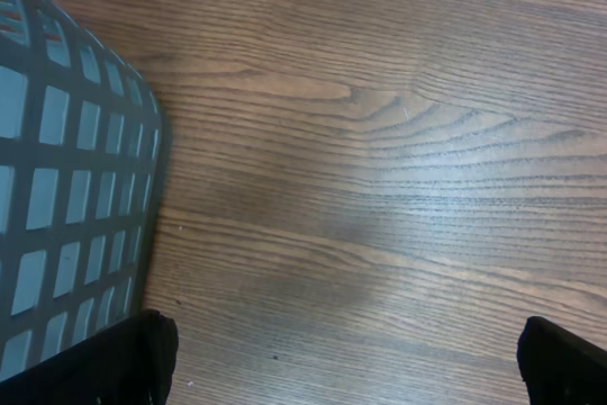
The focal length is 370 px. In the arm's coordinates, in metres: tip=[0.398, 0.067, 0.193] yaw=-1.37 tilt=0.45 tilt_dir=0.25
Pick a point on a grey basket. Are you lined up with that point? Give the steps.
Grey basket: at (76, 138)
Spot straight below the gripper: (346, 244)
Offset right in the image ≈ -0.125 m
Offset up in the image ≈ 0.063 m
Image right, in the arm's axes = (cos(yaw), sin(yaw)) = (cos(-1.37), sin(-1.37)) = (0.199, -0.980)
Image up, in the arm's axes = (-sin(yaw), cos(yaw)) = (0.980, 0.199)
Move = offset right * image right + offset up * image up = -0.125 * (0.199, -0.980) + 0.063 * (0.980, 0.199) = (0.037, 0.135) m
New position = tip + move = (0.398, 0.067) + (0.037, 0.135) = (0.435, 0.202) m
Distance to move = sqrt(0.037^2 + 0.135^2) = 0.140 m
Lined up (within 0.02 m)? 0.140 >= 0.02, so no
